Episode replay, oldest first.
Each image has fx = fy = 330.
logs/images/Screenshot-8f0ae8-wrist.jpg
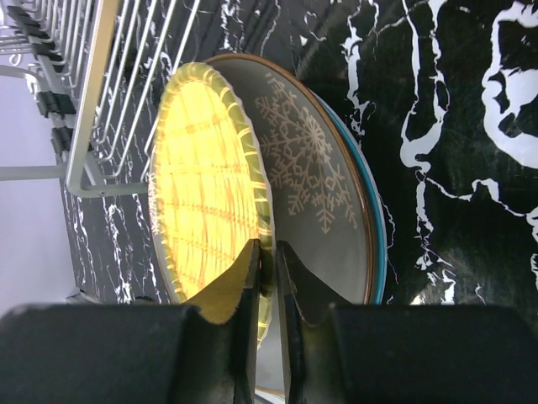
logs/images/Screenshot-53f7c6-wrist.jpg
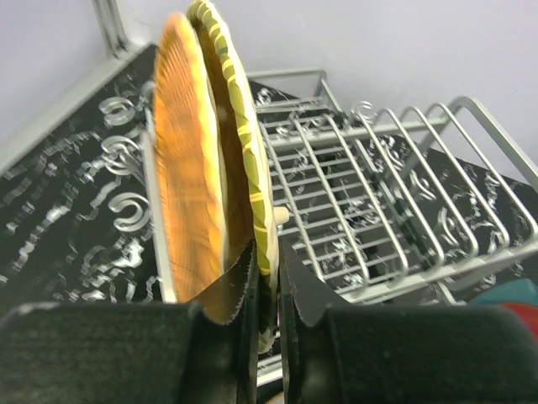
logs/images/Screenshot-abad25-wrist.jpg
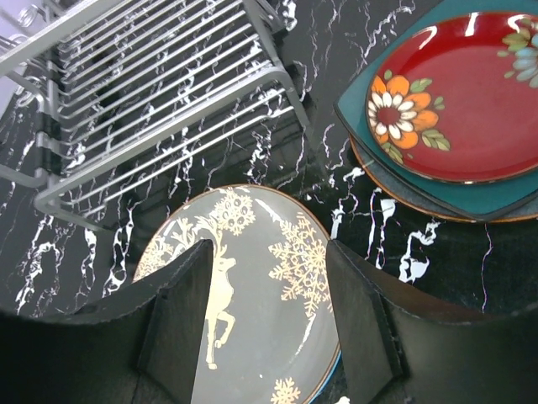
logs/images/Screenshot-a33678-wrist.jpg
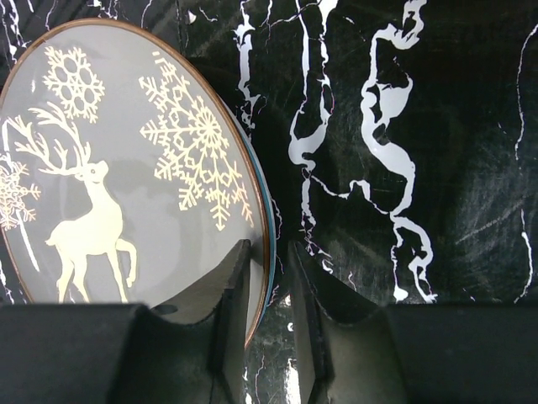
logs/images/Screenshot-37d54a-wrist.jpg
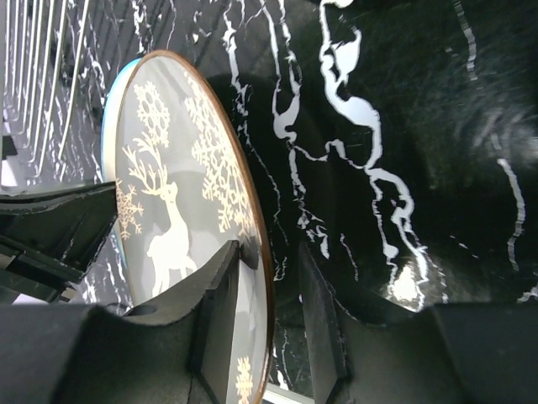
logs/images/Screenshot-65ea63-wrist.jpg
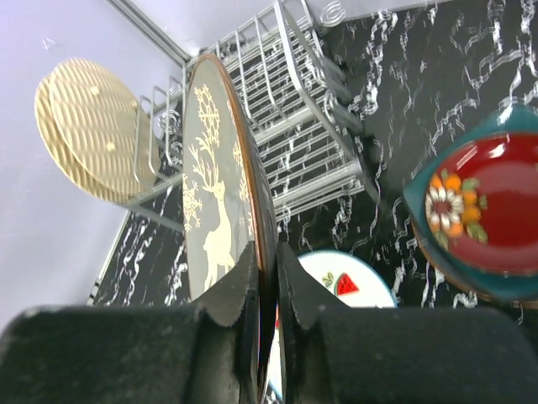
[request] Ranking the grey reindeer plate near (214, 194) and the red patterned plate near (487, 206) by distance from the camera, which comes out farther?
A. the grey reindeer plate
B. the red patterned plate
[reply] B
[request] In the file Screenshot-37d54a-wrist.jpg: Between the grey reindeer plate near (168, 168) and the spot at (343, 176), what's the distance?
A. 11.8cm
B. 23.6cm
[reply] A
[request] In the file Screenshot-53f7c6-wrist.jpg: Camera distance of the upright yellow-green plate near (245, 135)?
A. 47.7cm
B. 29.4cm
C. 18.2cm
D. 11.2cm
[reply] D
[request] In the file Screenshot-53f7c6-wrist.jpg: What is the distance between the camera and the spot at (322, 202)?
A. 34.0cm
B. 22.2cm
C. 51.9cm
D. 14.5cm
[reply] C
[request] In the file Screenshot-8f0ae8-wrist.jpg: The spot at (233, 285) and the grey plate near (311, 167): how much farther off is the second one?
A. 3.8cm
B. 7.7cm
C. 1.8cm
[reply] B
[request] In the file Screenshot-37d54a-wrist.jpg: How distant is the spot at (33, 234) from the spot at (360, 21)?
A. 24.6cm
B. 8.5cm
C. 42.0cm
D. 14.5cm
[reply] A
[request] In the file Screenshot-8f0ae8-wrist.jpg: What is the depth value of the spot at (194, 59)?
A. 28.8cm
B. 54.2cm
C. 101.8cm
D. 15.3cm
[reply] A
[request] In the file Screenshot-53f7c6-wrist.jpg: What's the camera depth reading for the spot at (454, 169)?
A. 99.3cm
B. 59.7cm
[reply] B
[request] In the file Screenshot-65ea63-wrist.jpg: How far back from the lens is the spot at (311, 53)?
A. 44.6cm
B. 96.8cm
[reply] A
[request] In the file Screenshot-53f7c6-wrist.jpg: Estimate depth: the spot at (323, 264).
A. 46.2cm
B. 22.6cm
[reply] A
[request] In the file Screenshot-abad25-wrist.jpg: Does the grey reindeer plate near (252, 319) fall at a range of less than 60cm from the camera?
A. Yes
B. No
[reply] A
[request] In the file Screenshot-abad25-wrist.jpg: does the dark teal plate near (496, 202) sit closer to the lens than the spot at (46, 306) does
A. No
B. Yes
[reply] B
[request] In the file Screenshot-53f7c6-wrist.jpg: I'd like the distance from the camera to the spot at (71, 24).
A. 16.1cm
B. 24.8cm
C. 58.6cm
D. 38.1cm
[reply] C
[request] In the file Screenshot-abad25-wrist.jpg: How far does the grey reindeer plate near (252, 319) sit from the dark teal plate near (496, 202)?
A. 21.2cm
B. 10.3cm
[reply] A
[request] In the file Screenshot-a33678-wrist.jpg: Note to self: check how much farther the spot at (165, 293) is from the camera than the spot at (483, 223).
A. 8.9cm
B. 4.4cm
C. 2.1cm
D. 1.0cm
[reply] B
